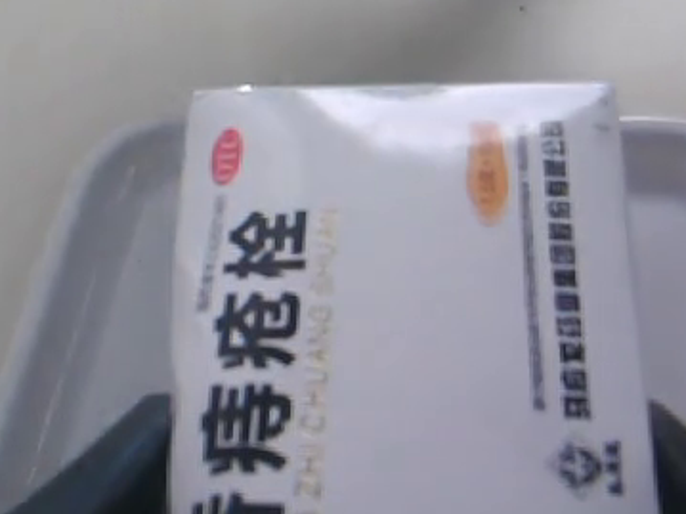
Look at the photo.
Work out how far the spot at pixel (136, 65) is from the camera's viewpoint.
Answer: around 30.1 centimeters
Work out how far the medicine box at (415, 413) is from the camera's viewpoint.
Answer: around 9.4 centimeters
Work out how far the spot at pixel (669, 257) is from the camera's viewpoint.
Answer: around 23.9 centimeters
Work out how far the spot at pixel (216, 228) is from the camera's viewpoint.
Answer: around 10.5 centimeters
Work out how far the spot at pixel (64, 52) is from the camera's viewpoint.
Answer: around 30.8 centimeters
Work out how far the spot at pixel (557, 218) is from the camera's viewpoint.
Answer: around 10.2 centimeters
